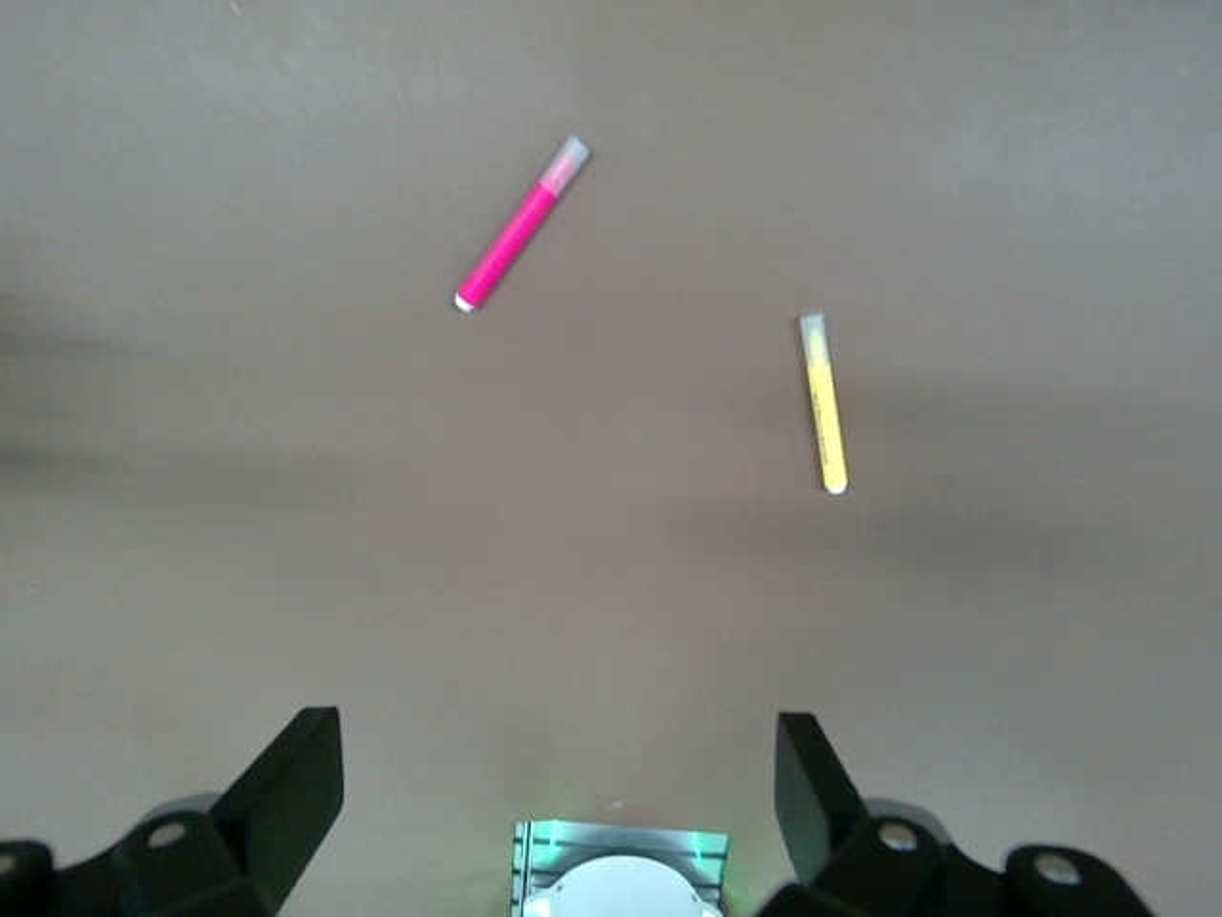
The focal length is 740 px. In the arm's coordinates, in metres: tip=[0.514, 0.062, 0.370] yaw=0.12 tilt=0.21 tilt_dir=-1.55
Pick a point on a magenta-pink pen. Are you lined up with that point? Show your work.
Magenta-pink pen: at (541, 199)
Where the gripper would land: (606, 372)
Error right in the image ≈ -0.040 m
Error up in the image ≈ 0.117 m
Image right, in the arm's axes = (cos(yaw), sin(yaw)) = (cos(0.12), sin(0.12)) = (0.993, 0.120)
Image up, in the arm's axes = (-sin(yaw), cos(yaw)) = (-0.120, 0.993)
Move = error right · image right + error up · image up = -0.040 · (0.993, 0.120) + 0.117 · (-0.120, 0.993) = (-0.054, 0.111) m
New position = tip + move = (0.514, 0.062) + (-0.054, 0.111) = (0.460, 0.173) m
Distance to move = √((-0.054)² + 0.111²) = 0.123 m
Lined up (within 0.02 m)? 0.123 ≥ 0.02, so no
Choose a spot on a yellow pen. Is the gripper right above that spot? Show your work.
Yellow pen: at (812, 325)
Where the gripper would land: (606, 372)
Error right in the image ≈ 0.143 m
Error up in the image ≈ 0.033 m
Image right, in the arm's axes = (cos(yaw), sin(yaw)) = (cos(0.12), sin(0.12)) = (0.993, 0.120)
Image up, in the arm's axes = (-sin(yaw), cos(yaw)) = (-0.120, 0.993)
Move = error right · image right + error up · image up = 0.143 · (0.993, 0.120) + 0.033 · (-0.120, 0.993) = (0.138, 0.050) m
New position = tip + move = (0.514, 0.062) + (0.138, 0.050) = (0.652, 0.112) m
Distance to move = √(0.138² + 0.050²) = 0.147 m
Lined up (within 0.02 m)? 0.147 ≥ 0.02, so no
